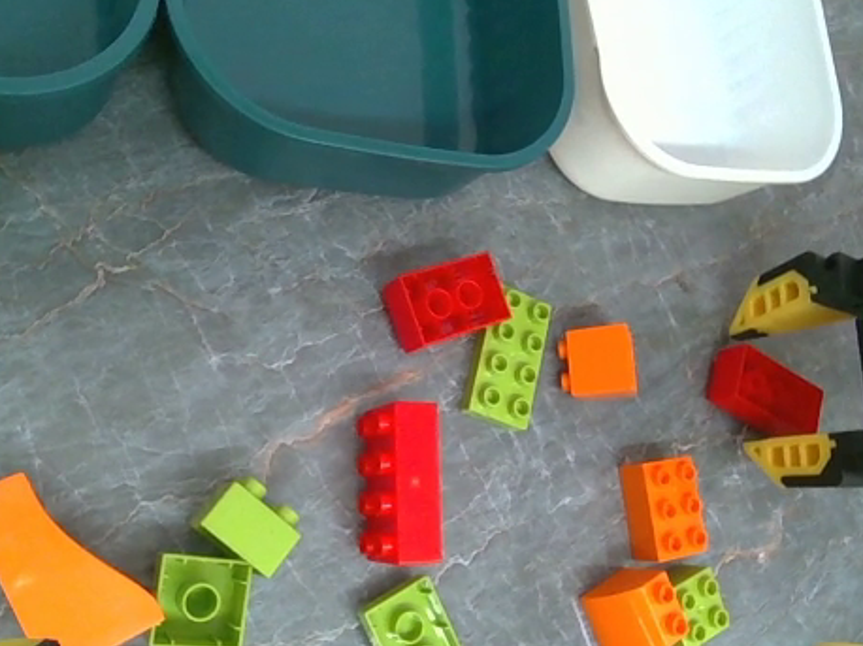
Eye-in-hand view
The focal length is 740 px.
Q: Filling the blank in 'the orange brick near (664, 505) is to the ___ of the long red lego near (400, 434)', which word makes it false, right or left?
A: left
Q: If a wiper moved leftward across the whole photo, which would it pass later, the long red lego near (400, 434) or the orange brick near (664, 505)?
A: the long red lego
